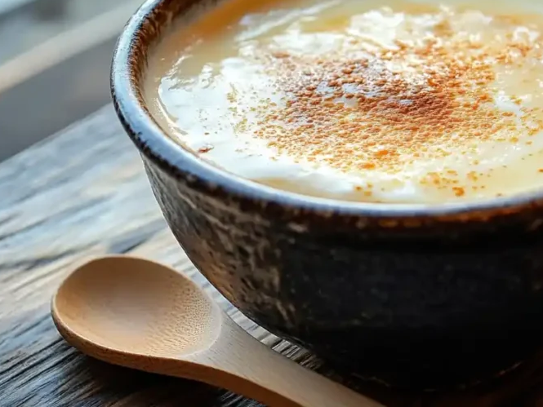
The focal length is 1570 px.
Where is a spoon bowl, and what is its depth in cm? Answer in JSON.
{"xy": [136, 308], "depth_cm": 34.8}
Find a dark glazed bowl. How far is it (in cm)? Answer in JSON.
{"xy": [421, 252], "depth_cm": 28.3}
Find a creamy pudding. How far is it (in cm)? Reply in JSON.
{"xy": [416, 78], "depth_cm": 35.0}
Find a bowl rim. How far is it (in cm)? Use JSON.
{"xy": [462, 208], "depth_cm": 27.9}
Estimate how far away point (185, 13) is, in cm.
36.5
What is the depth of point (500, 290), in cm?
29.3
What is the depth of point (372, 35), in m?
0.37
